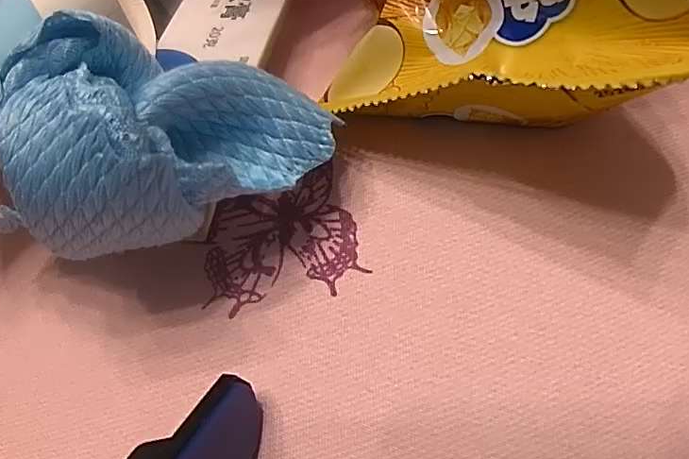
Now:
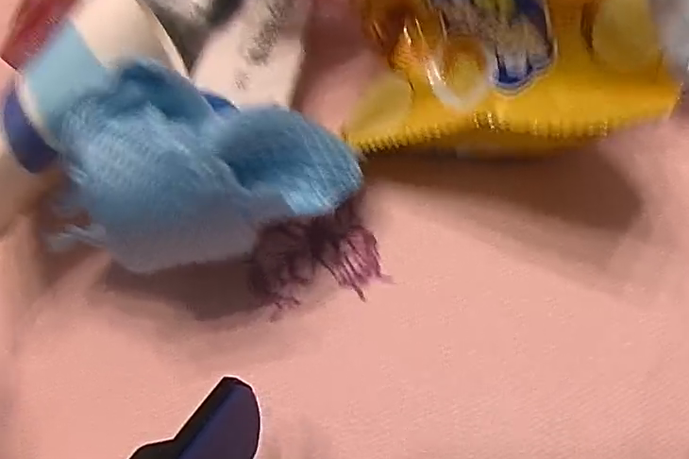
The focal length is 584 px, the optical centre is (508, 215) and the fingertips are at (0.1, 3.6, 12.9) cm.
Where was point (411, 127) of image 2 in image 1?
[399, 87]
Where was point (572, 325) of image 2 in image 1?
[587, 335]
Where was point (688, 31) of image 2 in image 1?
out of view
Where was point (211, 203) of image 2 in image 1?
[137, 177]
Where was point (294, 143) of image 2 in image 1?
[253, 105]
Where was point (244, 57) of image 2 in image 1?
[220, 12]
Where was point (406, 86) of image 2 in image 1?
[397, 41]
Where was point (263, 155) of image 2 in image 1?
[214, 119]
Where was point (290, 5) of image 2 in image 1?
out of view
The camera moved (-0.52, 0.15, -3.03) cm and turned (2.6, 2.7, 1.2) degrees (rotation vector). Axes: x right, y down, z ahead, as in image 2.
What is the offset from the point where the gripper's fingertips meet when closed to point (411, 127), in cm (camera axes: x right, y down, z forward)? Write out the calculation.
Same point in image 1: (399, 87)
Lens distortion: small
With the camera's turn undone = (399, 87) rotated by (-2.6, -2.7, -1.2) degrees = (369, 116)
Disparity in x = 369 − 411 = -42 px
Pixels from centre = 369 − 508 = -139 px
Depth = (focal length × move right − pixels from centre × move ahead) / disparity = (584 × (-0.52) − (-139) × (-3.03)) / (-42) = (-303.68 − 421.17) / (-42) = -724.85 / (-42) = 17.3 cm
Right of the camera = (x − centre x) × depth / focal length = (411 − 508) × 17.3 / 584 = -2.9 cm
Down from the camera = (y − centre y) × depth / focal length = (127 − 215) × 17.3 / 584 = -2.6 cm
Offset = (right, down, depth) − fingertips = (-2.9, -2.6, 17.3) − (0.1, 3.6, 12.9) = (-3.0, -6.2, 4.4) cm
Between the fingers? no
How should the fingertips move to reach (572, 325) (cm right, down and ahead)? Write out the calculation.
Same point in image 1: (587, 335)
Lens distortion: small
With the camera's turn undone = (587, 335) rotated by (-2.6, -2.7, -1.2) degrees = (563, 361)
Disparity in y = 361 − 325 = 36 px
Pixels from centre = 361 − 215 = 146 px
Depth = (focal length × move down − pixels from centre × move ahead) / disparity = (584 × 0.15 − 146 × (-3.03)) / 36 = (87.6 − (-442.38)) / 36 = 529.98 / 36 = 14.7 cm
Right of the camera = (x − centre x) × depth / focal length = (572 − 508) × 14.7 / 584 = 1.6 cm
Down from the camera = (y − centre y) × depth / focal length = (325 − 215) × 14.7 / 584 = 2.8 cm
Offset = (right, down, depth) − fingertips = (1.6, 2.8, 14.7) − (0.1, 3.6, 12.9) = (1.5, -0.8, 1.8) cm
Between the fingers? no
